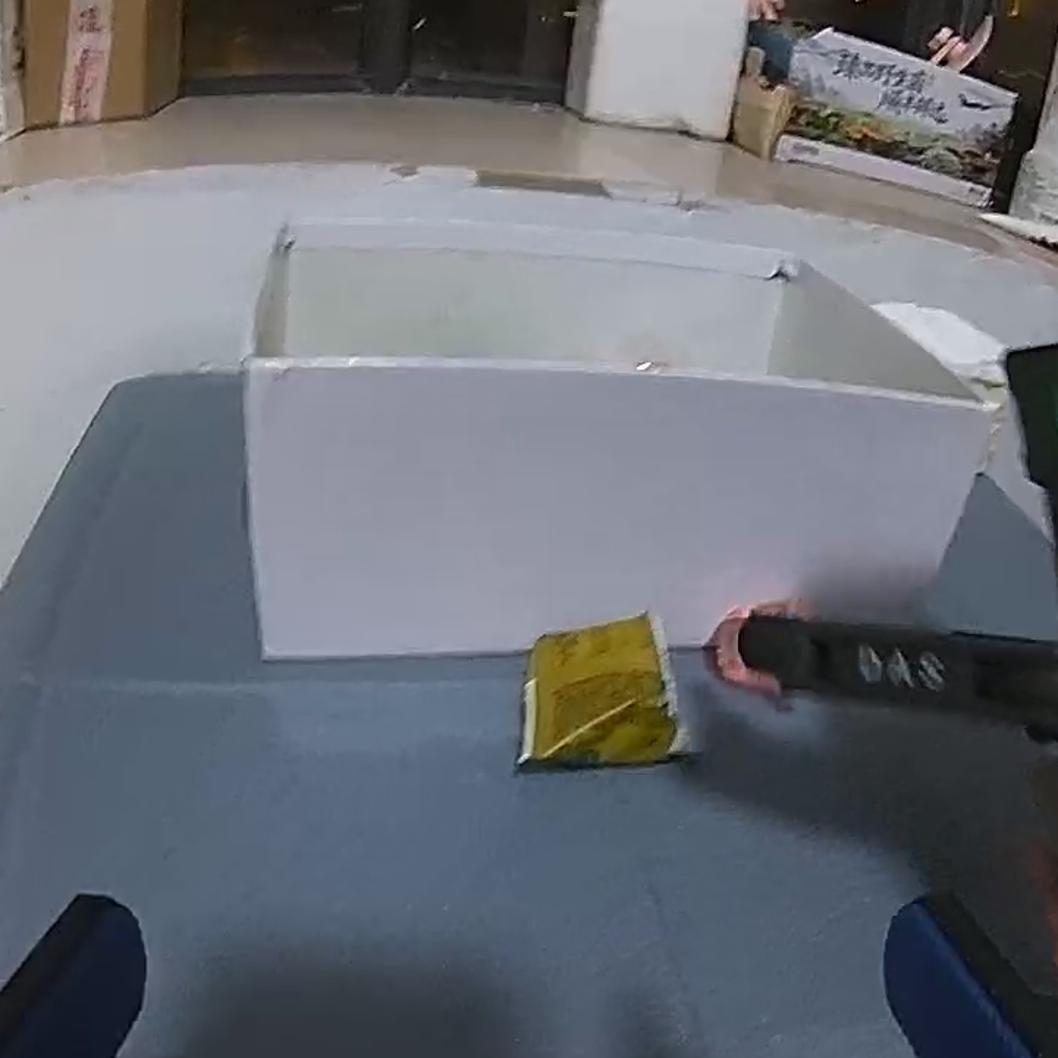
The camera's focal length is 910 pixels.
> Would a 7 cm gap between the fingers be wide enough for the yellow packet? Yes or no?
yes
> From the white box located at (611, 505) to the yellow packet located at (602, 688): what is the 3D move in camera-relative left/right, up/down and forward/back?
left: 0.4 cm, down: 6.3 cm and back: 1.2 cm
